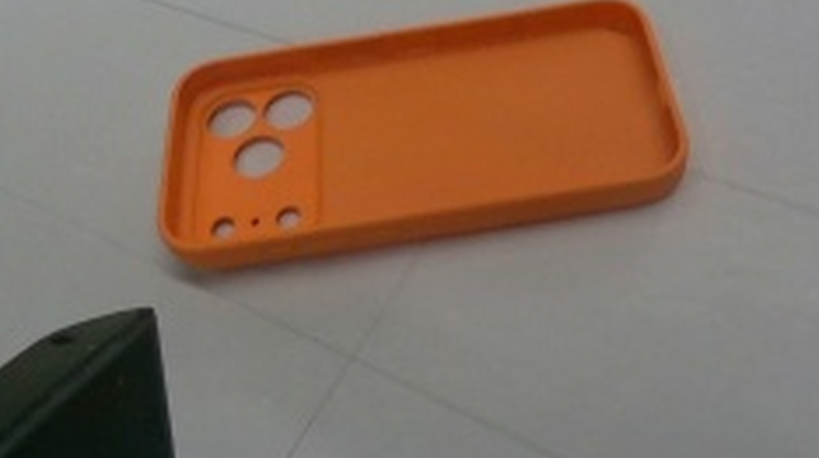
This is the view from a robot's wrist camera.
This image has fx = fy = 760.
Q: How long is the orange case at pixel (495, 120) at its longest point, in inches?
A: 6.2 inches
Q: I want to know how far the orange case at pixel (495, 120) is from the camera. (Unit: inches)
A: 9.3 inches
